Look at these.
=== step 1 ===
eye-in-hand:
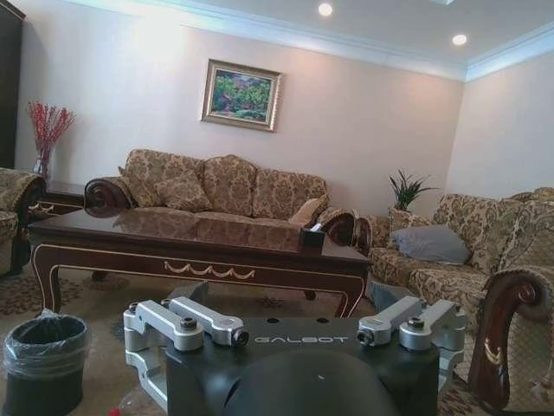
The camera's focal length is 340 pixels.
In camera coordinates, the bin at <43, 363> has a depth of 1.0 m.
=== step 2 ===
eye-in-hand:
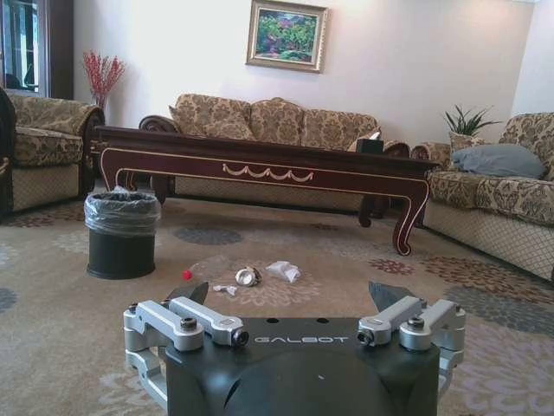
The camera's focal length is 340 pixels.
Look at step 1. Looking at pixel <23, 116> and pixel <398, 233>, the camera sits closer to pixel <398, 233>.
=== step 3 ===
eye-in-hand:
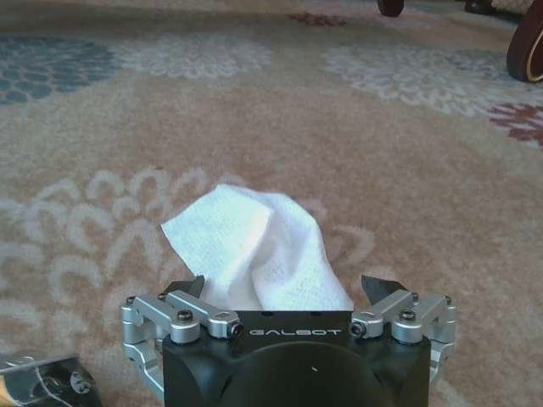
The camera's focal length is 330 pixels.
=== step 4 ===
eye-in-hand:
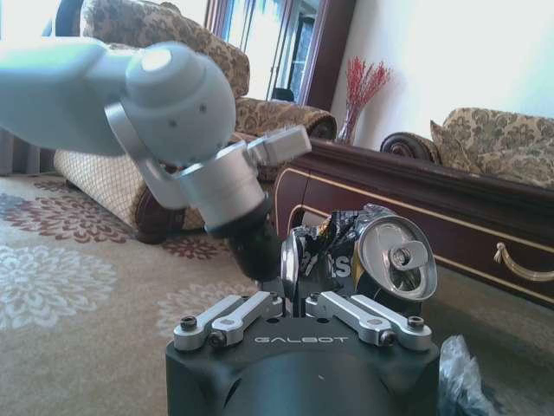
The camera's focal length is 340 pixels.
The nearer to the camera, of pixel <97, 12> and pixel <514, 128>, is pixel <97, 12>.
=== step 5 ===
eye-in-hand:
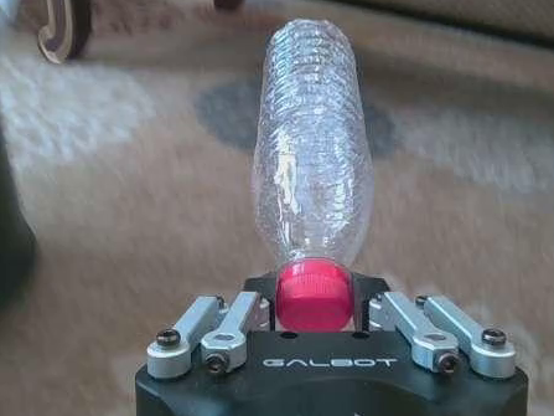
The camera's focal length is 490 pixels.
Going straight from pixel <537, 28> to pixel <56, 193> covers 1.6 m.
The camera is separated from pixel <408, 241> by 0.6 m.
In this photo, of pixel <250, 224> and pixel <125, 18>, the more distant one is pixel <125, 18>.
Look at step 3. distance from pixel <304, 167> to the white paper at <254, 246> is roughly 0.2 m
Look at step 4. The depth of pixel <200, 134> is 0.3 m.
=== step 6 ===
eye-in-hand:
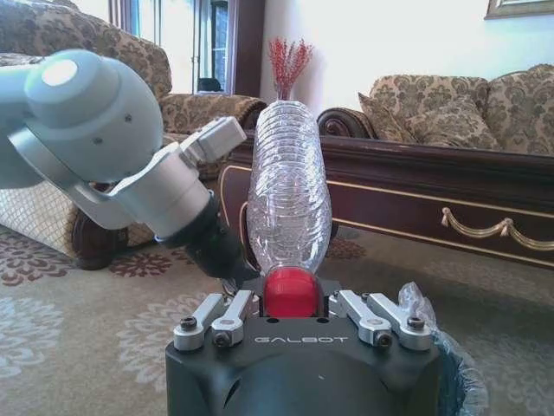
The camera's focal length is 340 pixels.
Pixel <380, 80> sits 2.4 m from the camera.
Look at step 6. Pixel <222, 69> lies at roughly 3.2 m from the camera.
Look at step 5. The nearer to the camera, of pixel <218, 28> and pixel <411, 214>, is pixel <411, 214>.
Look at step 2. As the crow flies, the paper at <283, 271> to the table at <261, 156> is 0.7 m.
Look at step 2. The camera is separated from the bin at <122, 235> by 1.1 m.
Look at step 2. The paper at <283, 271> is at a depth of 1.3 m.
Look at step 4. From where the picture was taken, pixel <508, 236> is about 0.7 m away.
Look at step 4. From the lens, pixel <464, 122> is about 2.3 m away.
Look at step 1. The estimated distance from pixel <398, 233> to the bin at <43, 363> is 2.1 m.
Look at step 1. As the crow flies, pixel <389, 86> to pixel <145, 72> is 2.7 m.
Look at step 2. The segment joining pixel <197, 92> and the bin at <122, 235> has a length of 2.9 m.
